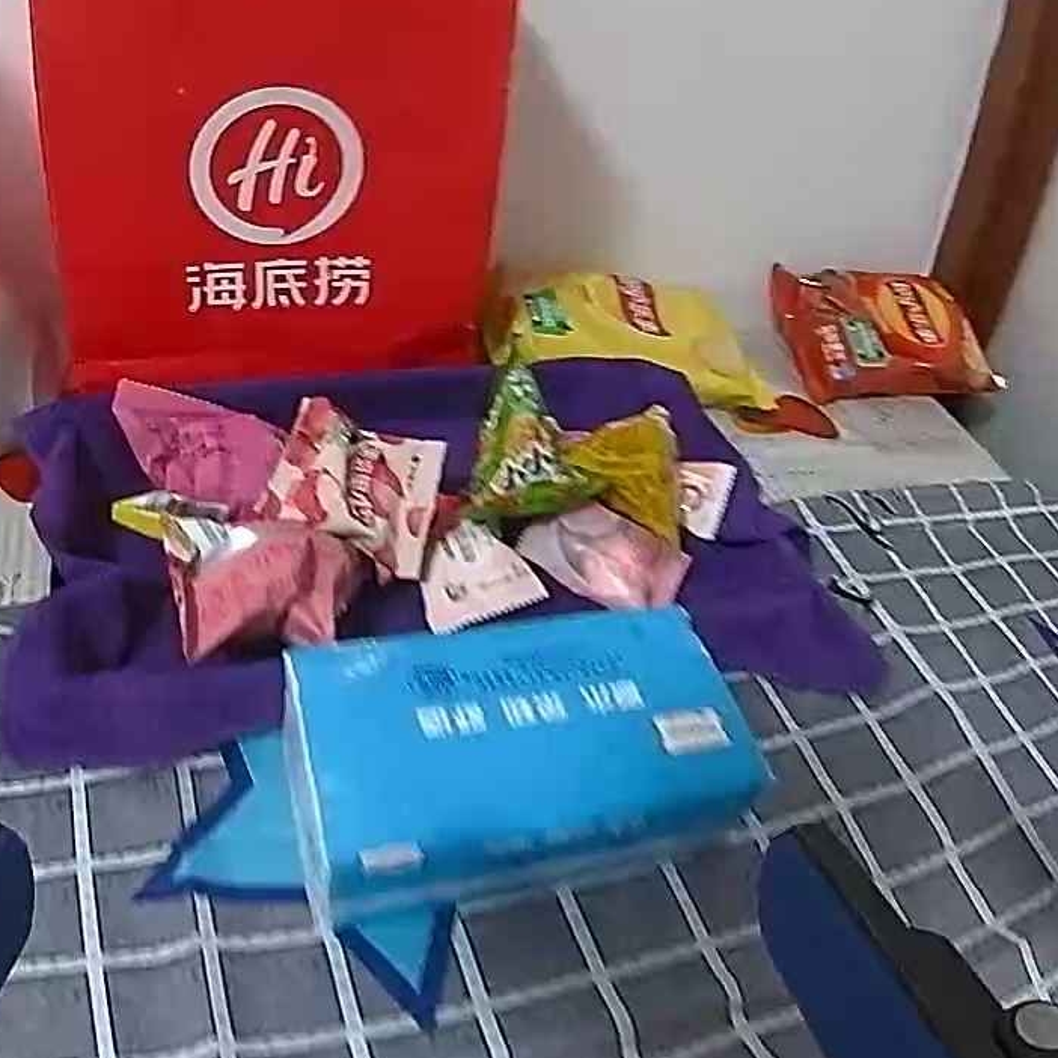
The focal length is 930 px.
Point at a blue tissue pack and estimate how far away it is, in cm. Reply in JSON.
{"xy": [499, 760], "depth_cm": 29.1}
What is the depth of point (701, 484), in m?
0.445
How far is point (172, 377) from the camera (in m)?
0.486
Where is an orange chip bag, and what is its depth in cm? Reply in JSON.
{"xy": [859, 330], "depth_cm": 60.1}
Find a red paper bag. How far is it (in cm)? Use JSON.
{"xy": [273, 113], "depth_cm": 40.1}
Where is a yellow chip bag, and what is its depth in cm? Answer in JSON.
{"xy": [624, 317], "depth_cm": 56.4}
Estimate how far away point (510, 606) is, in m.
0.407
